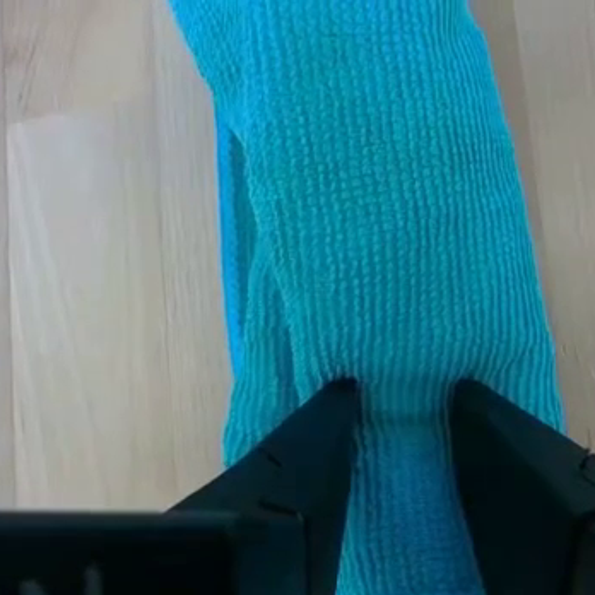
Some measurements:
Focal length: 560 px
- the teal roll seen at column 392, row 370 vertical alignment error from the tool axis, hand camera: up by 1.0 centimeters
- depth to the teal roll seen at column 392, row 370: 10.4 centimeters
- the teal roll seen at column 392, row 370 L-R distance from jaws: left by 0.3 centimeters
